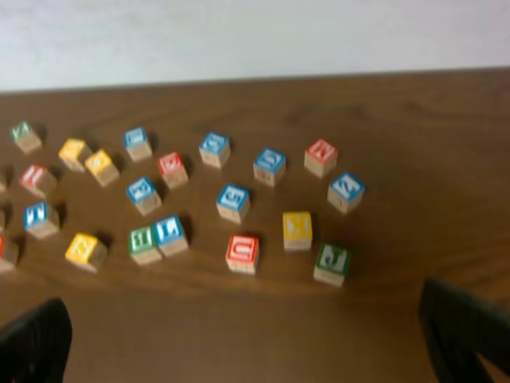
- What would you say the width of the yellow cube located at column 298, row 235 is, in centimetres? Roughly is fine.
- Roughly 3 cm.
